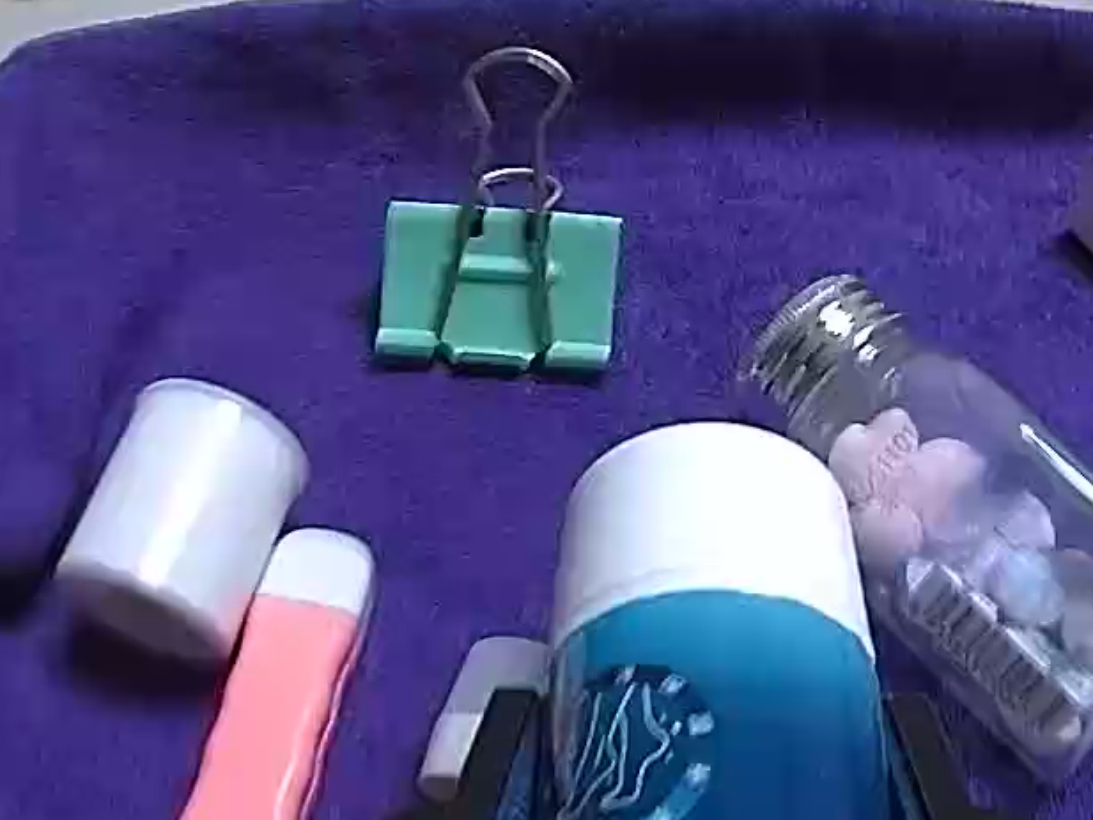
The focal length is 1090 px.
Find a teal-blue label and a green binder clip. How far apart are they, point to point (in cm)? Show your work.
Teal-blue label: pixel (720, 773), depth ~ 9.1 cm
Green binder clip: pixel (493, 286), depth ~ 18.5 cm
Gap across the image ~ 6.8 cm
Depth gap = 18.5 - 9.1 = 9.4 cm
Straight-line distance = sqrt(gap across the image**2 + depth gap**2) = sqrt(6.8**2 + 9.4**2) = 11.6 cm
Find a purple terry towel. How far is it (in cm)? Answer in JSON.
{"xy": [158, 197], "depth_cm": 18.8}
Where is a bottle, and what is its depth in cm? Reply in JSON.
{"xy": [1044, 597], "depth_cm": 15.5}
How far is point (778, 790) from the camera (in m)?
0.091
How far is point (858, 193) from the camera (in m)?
0.235
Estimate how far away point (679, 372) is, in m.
0.196
